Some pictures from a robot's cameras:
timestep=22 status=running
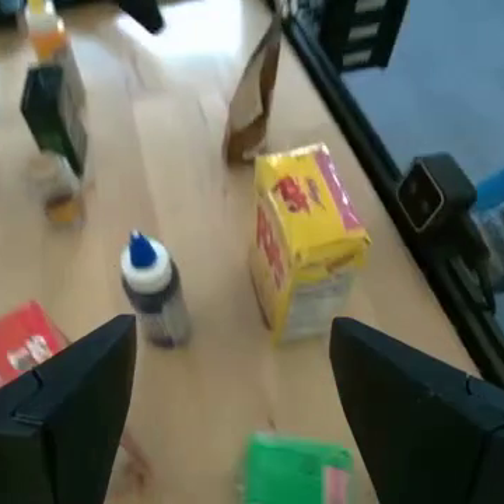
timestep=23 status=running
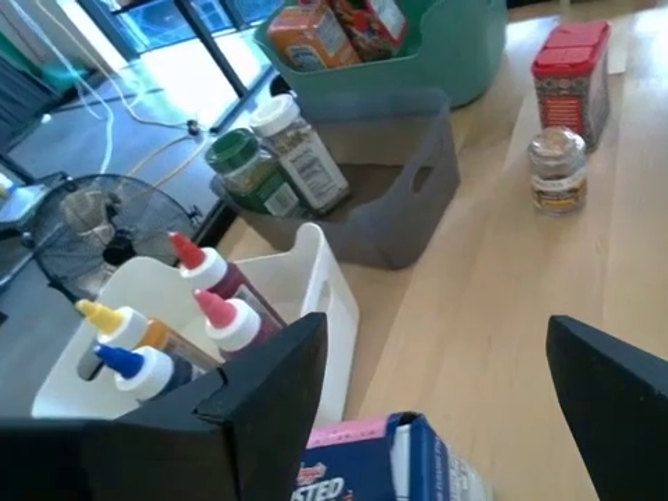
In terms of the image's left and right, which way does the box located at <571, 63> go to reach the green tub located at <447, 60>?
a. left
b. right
a.

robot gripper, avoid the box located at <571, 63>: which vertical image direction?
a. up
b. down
b.

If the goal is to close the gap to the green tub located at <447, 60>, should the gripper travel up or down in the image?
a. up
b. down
a.

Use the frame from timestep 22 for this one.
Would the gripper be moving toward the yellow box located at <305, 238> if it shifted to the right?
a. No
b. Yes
b.

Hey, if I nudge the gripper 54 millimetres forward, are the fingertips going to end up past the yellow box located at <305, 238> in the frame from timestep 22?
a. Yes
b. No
b.

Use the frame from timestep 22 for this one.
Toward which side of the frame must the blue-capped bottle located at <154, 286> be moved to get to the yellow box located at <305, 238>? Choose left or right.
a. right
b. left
a.

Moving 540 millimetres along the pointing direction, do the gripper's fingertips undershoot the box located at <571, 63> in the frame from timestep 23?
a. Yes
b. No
b.

